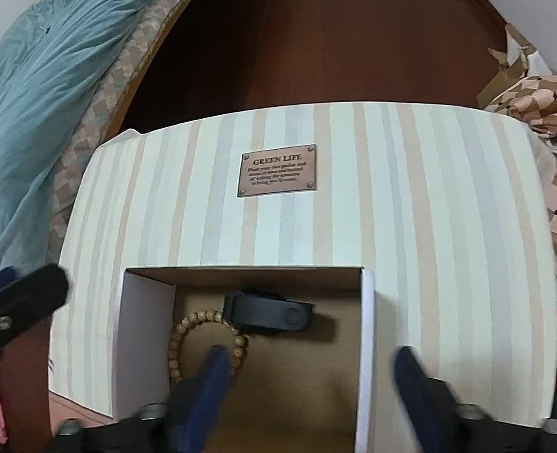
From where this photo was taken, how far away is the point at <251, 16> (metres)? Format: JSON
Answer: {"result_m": 1.191}
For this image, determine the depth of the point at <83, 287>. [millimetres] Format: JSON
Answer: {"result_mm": 315}
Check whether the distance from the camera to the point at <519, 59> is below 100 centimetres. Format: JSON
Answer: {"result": true}
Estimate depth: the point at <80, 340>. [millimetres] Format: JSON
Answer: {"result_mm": 292}
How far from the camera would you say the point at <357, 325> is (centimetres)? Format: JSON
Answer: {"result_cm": 21.3}
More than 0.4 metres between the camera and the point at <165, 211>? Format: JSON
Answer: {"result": false}
